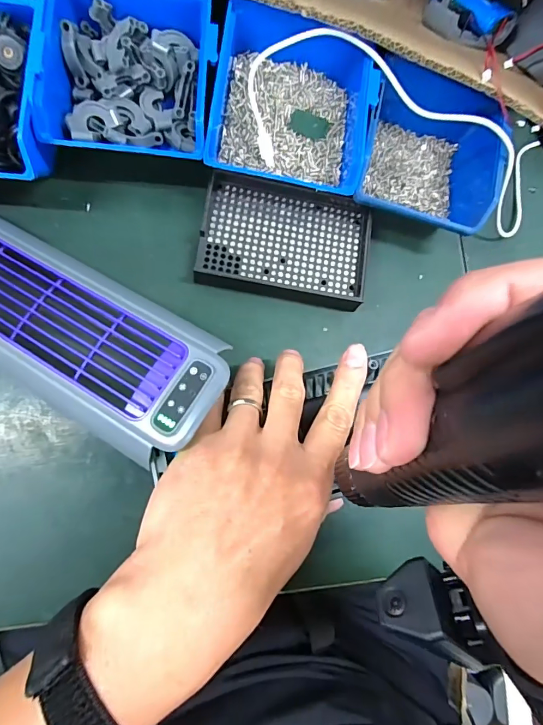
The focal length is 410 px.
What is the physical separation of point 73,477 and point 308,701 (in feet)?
0.806

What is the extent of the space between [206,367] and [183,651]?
0.127 metres

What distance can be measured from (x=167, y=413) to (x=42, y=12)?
0.300 metres

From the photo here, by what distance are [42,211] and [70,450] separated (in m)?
0.188

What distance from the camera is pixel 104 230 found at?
0.332 m

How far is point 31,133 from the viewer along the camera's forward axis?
0.922 ft

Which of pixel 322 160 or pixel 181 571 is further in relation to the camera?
pixel 322 160

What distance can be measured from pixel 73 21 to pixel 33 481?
1.159ft

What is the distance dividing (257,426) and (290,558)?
2.72 inches

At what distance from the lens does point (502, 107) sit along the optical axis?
0.323 metres

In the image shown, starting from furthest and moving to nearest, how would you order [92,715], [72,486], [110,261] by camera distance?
[110,261] > [72,486] > [92,715]

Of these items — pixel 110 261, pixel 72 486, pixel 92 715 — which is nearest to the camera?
pixel 92 715

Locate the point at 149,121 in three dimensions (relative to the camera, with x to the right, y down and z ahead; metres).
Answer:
(-0.098, -0.193, 0.331)

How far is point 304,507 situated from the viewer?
20.6 cm

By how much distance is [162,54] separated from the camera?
0.323 meters

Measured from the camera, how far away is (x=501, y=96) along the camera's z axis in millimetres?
319

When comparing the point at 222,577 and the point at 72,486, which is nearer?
the point at 222,577

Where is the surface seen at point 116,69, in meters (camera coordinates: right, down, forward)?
(-0.120, -0.228, 0.321)

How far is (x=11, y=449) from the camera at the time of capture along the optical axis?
0.291m

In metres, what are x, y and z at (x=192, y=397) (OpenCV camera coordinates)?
(-0.042, 0.018, 0.219)

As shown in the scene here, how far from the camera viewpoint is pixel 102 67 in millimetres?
325

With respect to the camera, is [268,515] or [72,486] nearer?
[268,515]

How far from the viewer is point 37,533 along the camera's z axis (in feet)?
0.927
